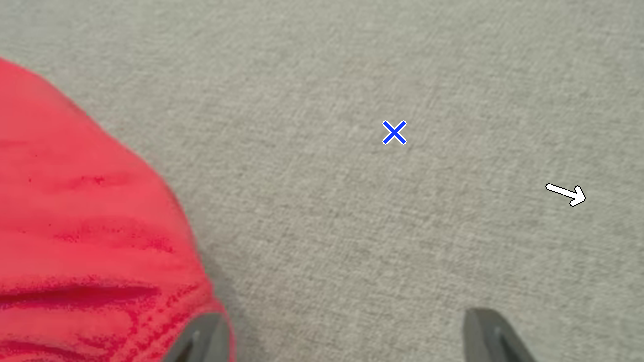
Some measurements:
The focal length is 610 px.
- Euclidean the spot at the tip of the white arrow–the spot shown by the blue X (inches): 2.6
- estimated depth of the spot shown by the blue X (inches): 8.3
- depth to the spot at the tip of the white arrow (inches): 6.9
